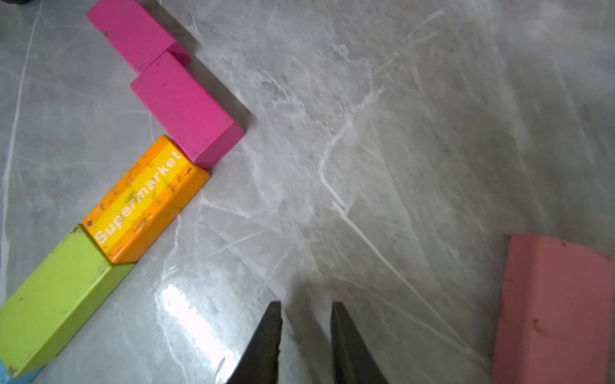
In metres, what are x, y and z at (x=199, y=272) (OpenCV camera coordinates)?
(-0.055, 0.039, 0.112)

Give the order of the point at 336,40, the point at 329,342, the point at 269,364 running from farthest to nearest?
the point at 336,40, the point at 329,342, the point at 269,364

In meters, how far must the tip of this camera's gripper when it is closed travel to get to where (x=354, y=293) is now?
0.025

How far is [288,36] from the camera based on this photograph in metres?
0.133

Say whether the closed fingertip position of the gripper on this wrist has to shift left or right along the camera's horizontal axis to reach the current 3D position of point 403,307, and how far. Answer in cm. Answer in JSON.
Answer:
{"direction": "right", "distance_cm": 4.6}

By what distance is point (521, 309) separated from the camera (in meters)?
0.087

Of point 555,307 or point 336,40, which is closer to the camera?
point 555,307

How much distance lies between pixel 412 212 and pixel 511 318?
0.055 metres

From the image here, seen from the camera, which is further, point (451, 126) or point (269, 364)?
point (451, 126)

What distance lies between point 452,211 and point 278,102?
107 millimetres

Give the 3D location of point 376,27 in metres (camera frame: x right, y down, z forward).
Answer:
(0.042, -0.092, 0.129)

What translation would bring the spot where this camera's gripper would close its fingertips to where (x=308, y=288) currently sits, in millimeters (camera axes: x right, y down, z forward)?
(1, -6, 11)

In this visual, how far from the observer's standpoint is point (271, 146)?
12.1 cm

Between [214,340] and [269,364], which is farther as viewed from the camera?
[214,340]

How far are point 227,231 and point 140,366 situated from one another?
7.3 centimetres

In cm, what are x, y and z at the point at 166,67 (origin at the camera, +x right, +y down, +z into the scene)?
(-7.6, -6.4, 11.9)

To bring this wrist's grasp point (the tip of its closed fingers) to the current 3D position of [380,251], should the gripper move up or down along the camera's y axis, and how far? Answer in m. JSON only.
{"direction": "up", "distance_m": 0.023}

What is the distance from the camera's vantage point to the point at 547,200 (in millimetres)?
105

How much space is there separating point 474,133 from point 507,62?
4.5cm

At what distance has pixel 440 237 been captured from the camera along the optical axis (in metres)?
0.106

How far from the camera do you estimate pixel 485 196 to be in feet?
0.352

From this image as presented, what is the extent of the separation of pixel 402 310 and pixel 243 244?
0.272 ft

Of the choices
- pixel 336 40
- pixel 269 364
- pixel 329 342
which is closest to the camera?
pixel 269 364

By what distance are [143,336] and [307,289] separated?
0.086 m

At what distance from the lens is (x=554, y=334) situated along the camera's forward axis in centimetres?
8.2

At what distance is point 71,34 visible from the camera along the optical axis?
0.148 metres

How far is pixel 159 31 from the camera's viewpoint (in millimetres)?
124
